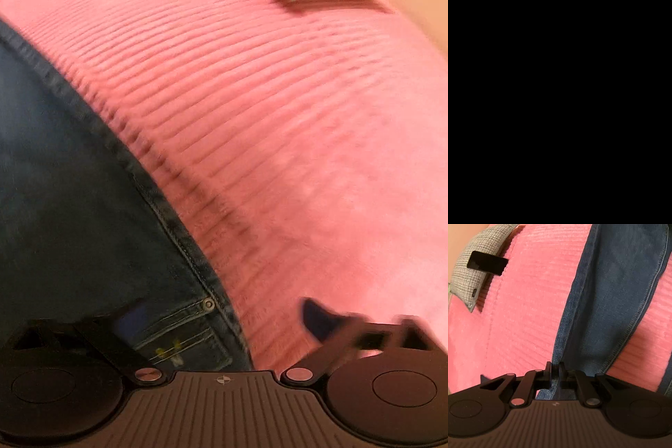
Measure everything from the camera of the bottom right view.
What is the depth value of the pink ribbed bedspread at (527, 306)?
Roughly 0.304 m.
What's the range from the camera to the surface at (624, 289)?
About 0.199 m from the camera.
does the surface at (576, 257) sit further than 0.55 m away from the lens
no
